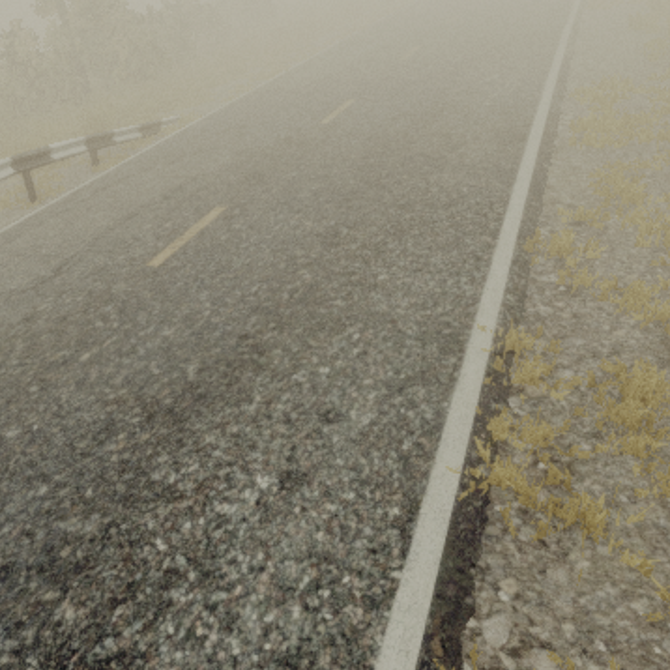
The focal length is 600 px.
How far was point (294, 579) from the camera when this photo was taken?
10.7ft

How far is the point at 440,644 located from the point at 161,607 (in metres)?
1.42

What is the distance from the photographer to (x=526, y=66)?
13454 millimetres

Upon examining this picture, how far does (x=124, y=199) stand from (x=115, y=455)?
5978 mm

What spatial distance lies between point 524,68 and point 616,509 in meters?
11.8

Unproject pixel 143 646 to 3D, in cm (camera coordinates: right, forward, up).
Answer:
(-97, 293, -157)

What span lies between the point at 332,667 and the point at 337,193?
616cm

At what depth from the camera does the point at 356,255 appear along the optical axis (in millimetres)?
6455

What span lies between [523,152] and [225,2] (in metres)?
27.4

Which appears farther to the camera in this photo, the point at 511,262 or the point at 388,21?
the point at 388,21

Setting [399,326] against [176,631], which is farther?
[399,326]

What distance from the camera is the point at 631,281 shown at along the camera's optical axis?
5988mm

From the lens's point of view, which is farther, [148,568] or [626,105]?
[626,105]

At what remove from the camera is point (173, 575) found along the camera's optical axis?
129 inches

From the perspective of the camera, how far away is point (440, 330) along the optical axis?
523 centimetres

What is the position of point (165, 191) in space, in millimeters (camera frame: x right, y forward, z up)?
(-2641, 8914, 2226)

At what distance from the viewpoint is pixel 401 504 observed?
3.71 metres

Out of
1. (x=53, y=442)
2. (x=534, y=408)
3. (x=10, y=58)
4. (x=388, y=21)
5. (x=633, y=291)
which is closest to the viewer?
(x=53, y=442)

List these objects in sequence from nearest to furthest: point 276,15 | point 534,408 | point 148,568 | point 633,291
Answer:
1. point 148,568
2. point 534,408
3. point 633,291
4. point 276,15

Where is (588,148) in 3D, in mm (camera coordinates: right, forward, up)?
(3502, 9176, 2664)

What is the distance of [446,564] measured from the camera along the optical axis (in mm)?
3399

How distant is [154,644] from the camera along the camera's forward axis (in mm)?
2943

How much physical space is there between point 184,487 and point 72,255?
15.0 feet
